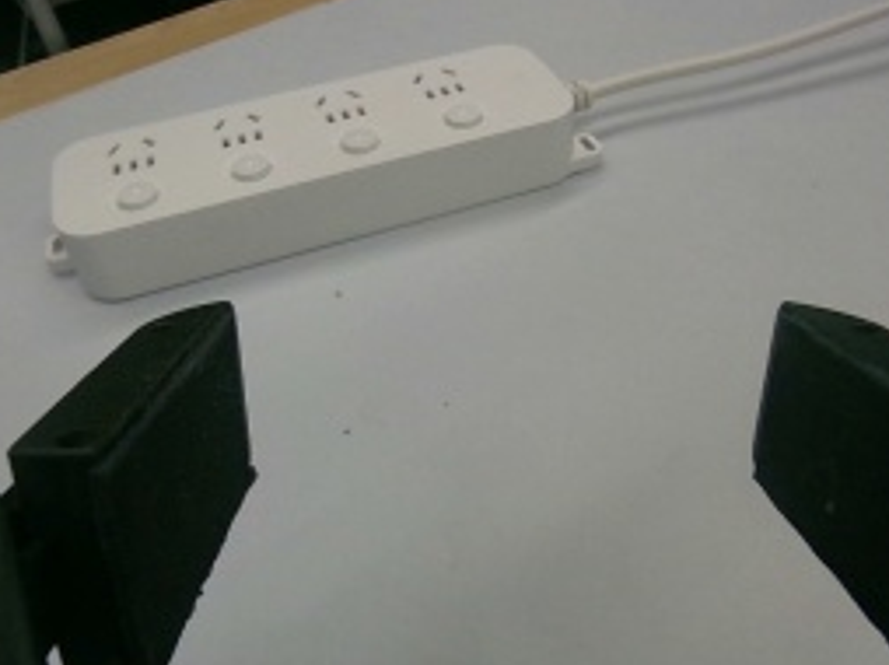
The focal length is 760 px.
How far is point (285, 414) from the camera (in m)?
0.248
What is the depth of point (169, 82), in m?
0.394
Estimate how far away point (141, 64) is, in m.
0.450
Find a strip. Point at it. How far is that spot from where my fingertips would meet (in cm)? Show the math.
Where the fingertips would meet: at (485, 352), depth ≈ 10.8 cm
Strip: at (313, 159), depth ≈ 28.6 cm
Forward = object depth - fingertip depth = 28.6 - 10.8 = 17.8 cm
Right of the fingertips ≈ -5.7 cm
Down from the fingertips ≈ -8.1 cm
Total distance = √(forward² + right² + down²) = √(17.8² + (-5.7)² + (-8.1)²) = 20.4 cm
